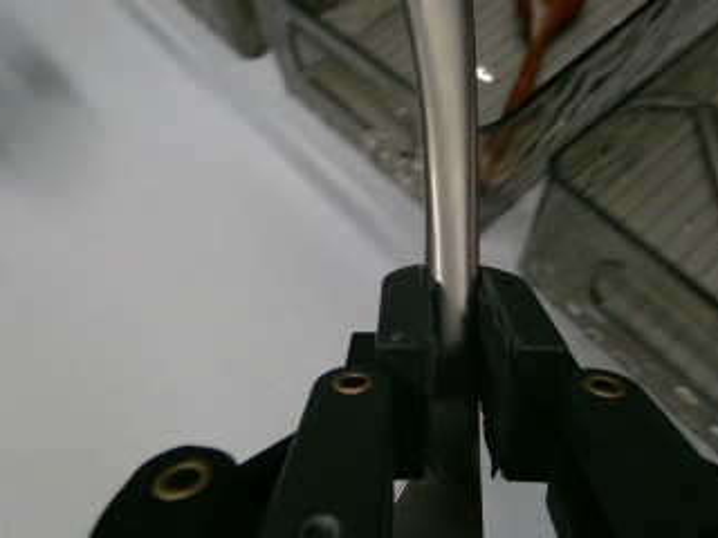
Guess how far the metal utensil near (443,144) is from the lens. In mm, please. It's roughly 91mm from the lens.
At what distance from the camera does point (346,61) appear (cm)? Around 19.4cm.
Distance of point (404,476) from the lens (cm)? Point (404,476) sits about 7.5cm away.
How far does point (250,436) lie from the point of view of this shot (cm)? It's roughly 20.4cm from the lens.
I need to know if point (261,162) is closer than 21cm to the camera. No.
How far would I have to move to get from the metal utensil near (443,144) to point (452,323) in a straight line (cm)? 3.4cm
